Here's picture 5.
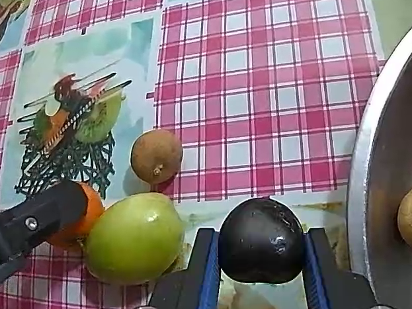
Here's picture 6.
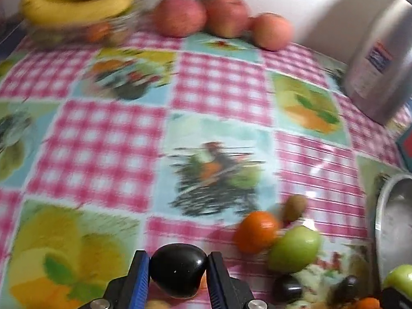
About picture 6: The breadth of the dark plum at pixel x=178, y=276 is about 2.7 cm.
